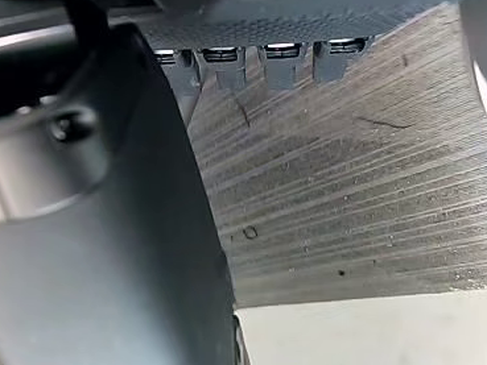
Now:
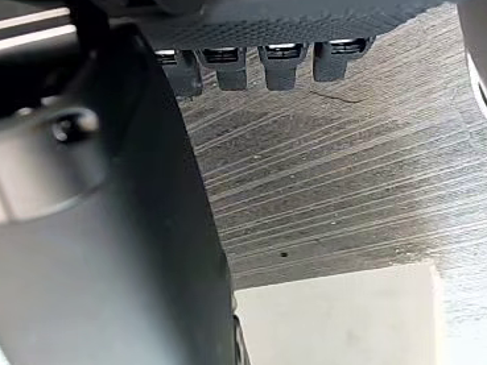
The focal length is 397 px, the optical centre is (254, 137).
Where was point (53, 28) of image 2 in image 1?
moved
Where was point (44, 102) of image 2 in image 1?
on the gripper
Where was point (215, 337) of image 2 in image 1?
on the gripper
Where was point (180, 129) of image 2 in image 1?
on the gripper
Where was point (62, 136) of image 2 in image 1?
on the gripper
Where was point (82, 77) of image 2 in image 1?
on the gripper
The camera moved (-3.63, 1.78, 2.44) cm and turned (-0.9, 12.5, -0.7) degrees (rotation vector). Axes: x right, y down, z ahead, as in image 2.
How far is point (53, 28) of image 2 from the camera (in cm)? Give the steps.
Match in image 1: it moved, so can't triangulate
Estimated depth: about 5.3 cm
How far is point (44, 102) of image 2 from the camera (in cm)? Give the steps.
Match in image 1: it moves with the camera, so can't triangulate
Estimated depth: about 4.9 cm
